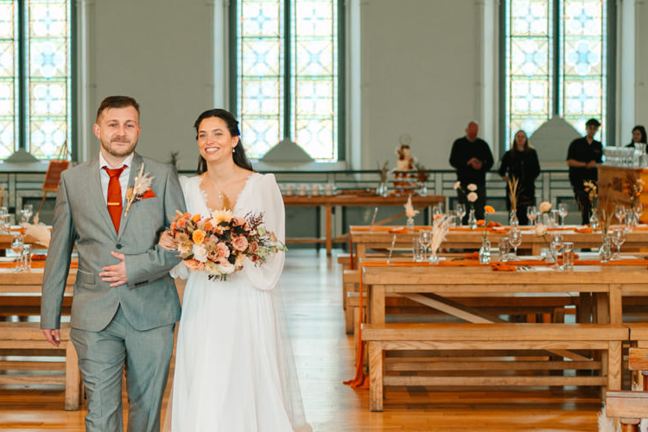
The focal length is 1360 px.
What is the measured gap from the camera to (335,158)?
19382 millimetres

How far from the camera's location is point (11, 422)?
6777 millimetres

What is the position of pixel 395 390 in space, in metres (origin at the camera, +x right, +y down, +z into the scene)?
(0.40, 1.00, 7.83)

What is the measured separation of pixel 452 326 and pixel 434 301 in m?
1.35

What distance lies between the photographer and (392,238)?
997 centimetres

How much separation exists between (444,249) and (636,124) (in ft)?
30.9

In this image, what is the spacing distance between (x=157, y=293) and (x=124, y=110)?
0.68 meters

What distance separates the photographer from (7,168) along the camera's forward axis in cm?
1896

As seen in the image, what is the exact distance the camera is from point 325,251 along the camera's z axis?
1703cm

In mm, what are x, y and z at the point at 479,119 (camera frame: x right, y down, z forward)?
(2136, -1325, 19102)

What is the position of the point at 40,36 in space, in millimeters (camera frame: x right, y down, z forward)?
(-4012, -2540, 19060)

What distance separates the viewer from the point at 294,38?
19.4 m

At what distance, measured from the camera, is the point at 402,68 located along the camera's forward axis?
19.0 metres

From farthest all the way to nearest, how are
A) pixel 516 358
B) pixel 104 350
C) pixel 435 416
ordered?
pixel 516 358, pixel 435 416, pixel 104 350

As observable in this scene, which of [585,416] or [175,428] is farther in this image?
[585,416]

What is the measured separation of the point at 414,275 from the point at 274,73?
12.2m

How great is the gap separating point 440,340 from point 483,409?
0.44 metres

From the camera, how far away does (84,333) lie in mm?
4832

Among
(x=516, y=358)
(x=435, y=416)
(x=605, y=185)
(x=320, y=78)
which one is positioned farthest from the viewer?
(x=320, y=78)

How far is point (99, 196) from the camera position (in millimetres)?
4899

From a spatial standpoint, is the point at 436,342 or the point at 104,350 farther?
the point at 436,342

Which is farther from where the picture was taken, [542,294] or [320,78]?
[320,78]

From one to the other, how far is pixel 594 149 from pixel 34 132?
307 inches
